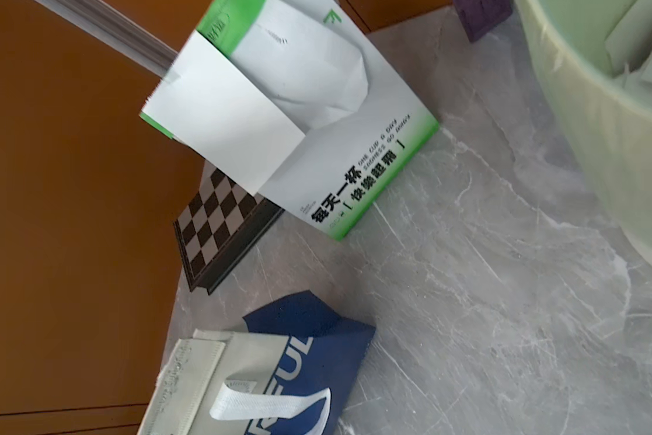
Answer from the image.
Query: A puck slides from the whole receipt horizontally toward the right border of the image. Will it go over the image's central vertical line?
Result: yes
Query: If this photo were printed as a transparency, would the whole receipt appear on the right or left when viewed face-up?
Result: left
